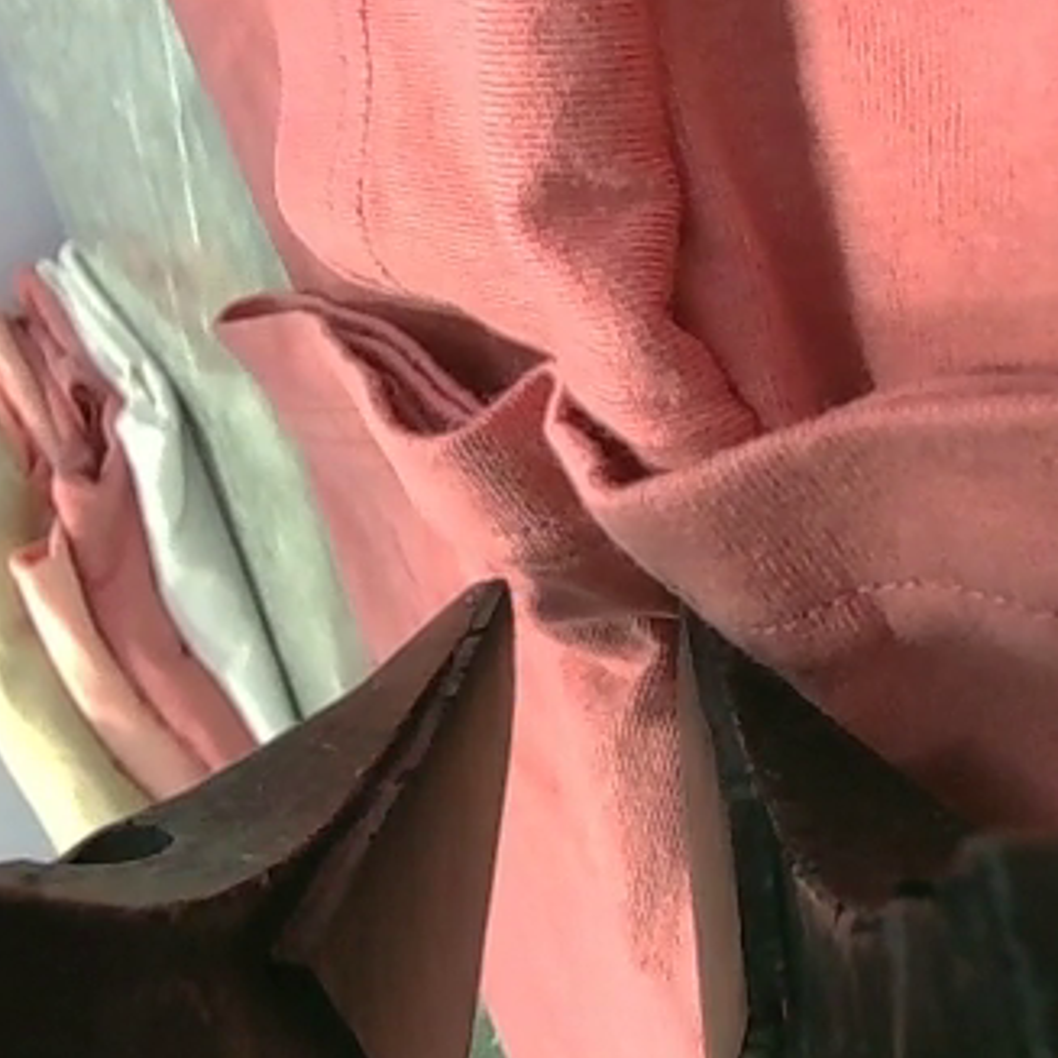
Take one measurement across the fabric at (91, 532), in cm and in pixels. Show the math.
Physical size ≈ 4.6 cm
Edges: (16, 562), (136, 515)
Size in pixels = √((136 - 16)² + (562 - 515)²) = 129 px
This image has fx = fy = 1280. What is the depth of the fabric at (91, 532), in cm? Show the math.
Depth = focal length × physical size / size in pixels = 1280 × 4.6 / 129 = 45.6 cm
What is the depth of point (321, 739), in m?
0.096
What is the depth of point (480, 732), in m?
0.124
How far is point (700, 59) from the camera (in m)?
0.118
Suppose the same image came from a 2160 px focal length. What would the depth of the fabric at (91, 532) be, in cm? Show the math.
Depth = focal length × physical size / size in pixels = 2160 × 4.6 / 129 = 77.0 cm
